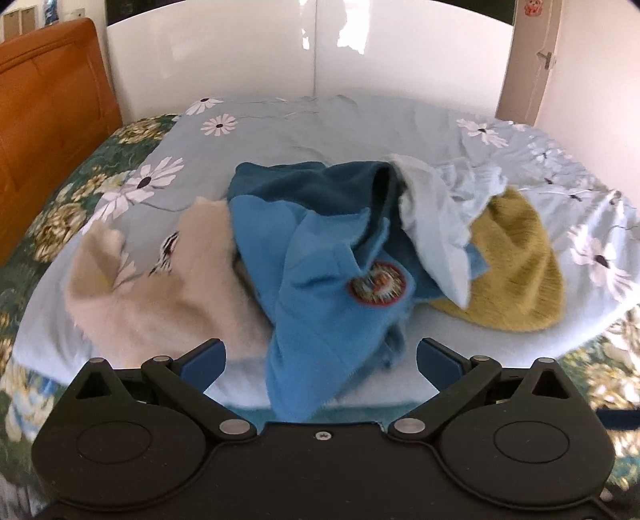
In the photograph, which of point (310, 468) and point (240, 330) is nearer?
point (310, 468)

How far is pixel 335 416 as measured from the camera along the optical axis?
33.1 cm

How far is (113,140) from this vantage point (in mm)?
896

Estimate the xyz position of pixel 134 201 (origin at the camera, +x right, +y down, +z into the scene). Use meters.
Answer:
(-0.391, -0.140, 0.519)

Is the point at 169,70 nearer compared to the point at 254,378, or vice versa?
the point at 254,378

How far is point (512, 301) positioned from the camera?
35.9cm

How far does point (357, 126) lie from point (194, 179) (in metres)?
0.514

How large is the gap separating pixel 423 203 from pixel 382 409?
0.248 metres

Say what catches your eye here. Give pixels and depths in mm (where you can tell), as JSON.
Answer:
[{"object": "light blue-white shirt", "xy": [436, 224], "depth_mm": 321}, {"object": "orange wooden headboard", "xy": [52, 104]}, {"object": "cream fleece garment", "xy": [160, 288], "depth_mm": 269}, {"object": "round badge", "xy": [378, 283], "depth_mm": 278}, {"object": "mustard knit", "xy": [516, 264], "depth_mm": 382}, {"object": "pale blue floral quilt", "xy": [320, 120], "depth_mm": 873}]

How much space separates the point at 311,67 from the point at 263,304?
129.8 cm

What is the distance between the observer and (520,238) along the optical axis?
404mm

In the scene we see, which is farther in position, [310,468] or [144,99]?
[144,99]

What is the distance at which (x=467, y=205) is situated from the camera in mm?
390

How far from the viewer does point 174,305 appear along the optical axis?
0.260 metres

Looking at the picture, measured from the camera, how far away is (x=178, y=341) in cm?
26.4

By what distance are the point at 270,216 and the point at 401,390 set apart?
0.814 ft

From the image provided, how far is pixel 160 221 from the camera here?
1.589 ft

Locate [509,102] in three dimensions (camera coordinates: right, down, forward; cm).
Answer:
(184.8, -166.5, 223.5)
